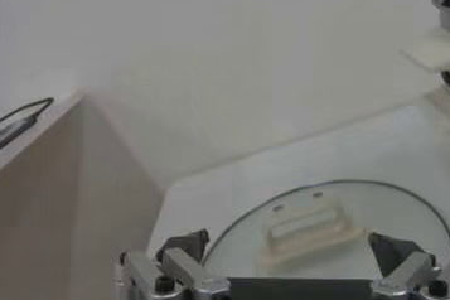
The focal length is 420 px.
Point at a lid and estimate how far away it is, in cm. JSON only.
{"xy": [299, 238], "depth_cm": 42.9}
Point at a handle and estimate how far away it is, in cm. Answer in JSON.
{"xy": [446, 51], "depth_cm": 33.2}
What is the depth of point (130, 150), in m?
0.72
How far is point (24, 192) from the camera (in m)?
0.74
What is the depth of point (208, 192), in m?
0.66
